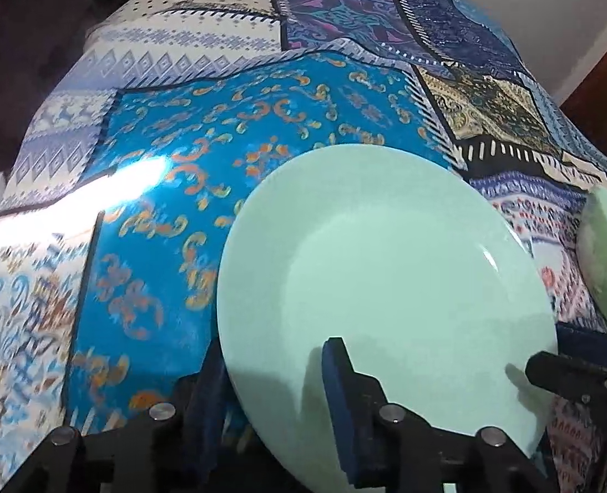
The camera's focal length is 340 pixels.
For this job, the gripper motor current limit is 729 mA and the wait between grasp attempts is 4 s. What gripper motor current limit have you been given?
The gripper motor current limit is 729 mA.
Can you tell how far the patterned tablecloth at pixel (180, 164) is from the camera?
approx. 0.153 m
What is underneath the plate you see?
A patchwork-patterned cloth is under the plate.
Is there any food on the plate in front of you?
No, it's empty.
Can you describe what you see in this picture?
A pale green plate sits on a colorful patchwork-patterned cloth, with black gripper fingers at the bottom and right edges and part of another pale green object at the right.
Is the gap between the camera and the mint green plate at pixel (390, 286) smaller than 0.29 m? Return a boolean.
true
